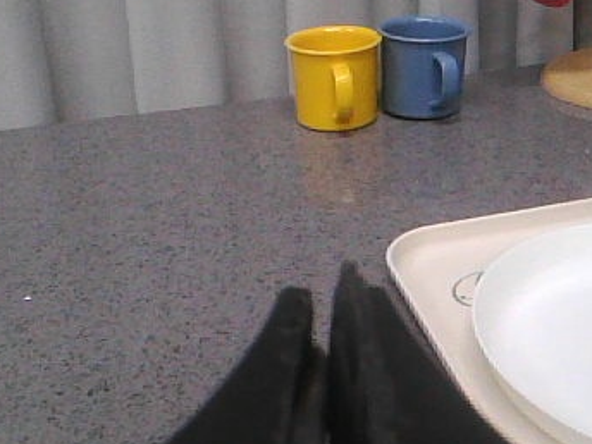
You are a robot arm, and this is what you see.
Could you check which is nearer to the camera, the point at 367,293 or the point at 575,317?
The nearer to the camera, of the point at 367,293 and the point at 575,317, is the point at 367,293.
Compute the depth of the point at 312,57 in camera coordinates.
The distance from the camera to the point at 312,57 comes out to 64.0cm.
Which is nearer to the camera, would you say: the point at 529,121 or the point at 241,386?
Comparing the point at 529,121 and the point at 241,386, the smaller distance from the camera belongs to the point at 241,386.
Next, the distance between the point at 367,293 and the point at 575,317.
Measured point to point, the point at 367,293 and the point at 575,317 are 33.2cm apart.
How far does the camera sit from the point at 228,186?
Seen from the camera, the point at 228,186 lies at a depth of 59.4cm.
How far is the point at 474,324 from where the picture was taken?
The distance from the camera to the point at 474,324 is 38.5cm.
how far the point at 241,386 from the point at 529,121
Taking depth into account, the point at 241,386 and the point at 529,121 are 61.5cm apart.
